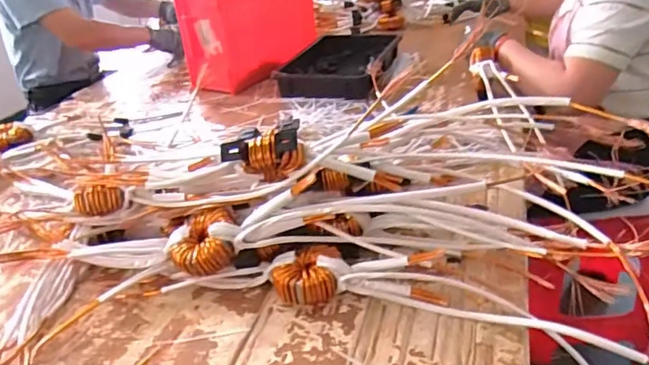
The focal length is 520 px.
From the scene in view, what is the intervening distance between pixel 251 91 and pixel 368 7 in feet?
2.100

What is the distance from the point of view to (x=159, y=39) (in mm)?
1586

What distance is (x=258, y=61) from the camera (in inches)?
54.11

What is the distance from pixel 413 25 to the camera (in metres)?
1.657

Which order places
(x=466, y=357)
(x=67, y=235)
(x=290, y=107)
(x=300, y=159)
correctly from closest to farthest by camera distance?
(x=466, y=357) < (x=300, y=159) < (x=67, y=235) < (x=290, y=107)

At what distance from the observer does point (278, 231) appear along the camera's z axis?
0.651m

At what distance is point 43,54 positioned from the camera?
149.9cm

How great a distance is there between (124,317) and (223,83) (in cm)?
75.3

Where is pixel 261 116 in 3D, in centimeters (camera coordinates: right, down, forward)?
(-14.3, -15.1, 118.5)

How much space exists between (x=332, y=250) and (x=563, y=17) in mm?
842

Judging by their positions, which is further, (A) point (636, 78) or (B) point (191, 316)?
(A) point (636, 78)

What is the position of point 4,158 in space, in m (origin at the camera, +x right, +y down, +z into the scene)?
(-0.622, -0.046, 1.013)

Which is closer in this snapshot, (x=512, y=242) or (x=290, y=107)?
(x=512, y=242)

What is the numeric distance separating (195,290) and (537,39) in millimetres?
1343

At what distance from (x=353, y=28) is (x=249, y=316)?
1.324 meters

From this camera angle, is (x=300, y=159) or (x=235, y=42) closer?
(x=300, y=159)

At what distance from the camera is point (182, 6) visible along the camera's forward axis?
126.5 centimetres

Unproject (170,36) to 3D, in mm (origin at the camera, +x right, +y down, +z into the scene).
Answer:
(-478, -453, 1616)

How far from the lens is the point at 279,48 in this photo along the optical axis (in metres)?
1.415

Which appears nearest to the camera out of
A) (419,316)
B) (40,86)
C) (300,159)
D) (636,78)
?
(419,316)

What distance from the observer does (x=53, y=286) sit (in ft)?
2.282

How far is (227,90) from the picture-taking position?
4.274ft

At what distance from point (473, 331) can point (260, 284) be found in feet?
0.885
